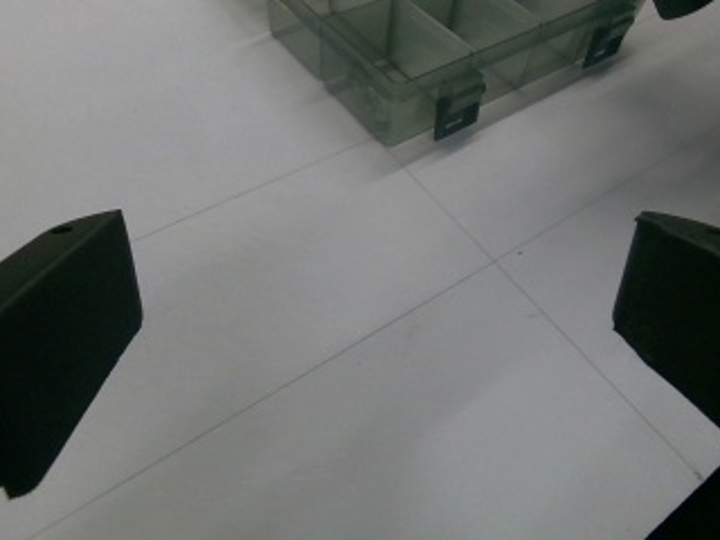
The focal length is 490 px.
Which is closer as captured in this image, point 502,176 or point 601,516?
point 601,516

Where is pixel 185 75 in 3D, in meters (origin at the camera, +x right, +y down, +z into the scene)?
(-0.100, -0.112, 0.276)

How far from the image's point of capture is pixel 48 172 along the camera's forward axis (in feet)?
0.753

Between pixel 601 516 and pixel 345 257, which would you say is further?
pixel 345 257

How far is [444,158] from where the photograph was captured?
0.829ft

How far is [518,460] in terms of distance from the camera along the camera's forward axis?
0.567ft

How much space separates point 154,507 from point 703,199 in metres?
0.281

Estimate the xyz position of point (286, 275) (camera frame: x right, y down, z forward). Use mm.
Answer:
(-31, 2, 208)

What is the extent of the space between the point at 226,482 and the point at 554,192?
0.197 m

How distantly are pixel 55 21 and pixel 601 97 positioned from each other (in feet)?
1.101

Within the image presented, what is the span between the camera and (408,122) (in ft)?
0.801

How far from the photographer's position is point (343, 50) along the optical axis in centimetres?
23.6

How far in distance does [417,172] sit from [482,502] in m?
0.152

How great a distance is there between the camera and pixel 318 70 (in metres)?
0.278

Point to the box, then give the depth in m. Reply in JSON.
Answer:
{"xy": [408, 57], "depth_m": 0.276}

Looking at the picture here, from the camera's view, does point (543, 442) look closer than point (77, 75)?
Yes

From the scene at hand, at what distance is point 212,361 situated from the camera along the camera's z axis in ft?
0.605

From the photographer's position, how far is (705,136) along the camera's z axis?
276mm
